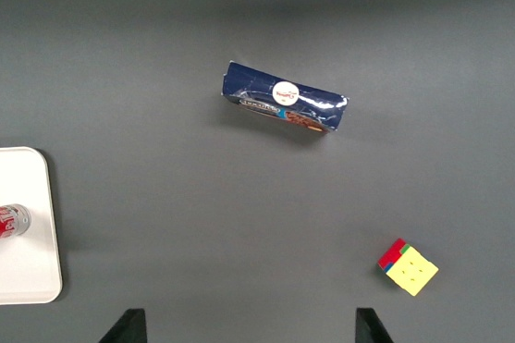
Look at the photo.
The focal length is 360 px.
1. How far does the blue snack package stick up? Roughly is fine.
Around 0.13 m.
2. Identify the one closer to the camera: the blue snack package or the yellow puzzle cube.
The blue snack package.
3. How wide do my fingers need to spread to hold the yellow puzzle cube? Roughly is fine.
Around 0.07 m.
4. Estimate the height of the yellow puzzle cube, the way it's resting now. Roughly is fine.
Around 0.06 m.
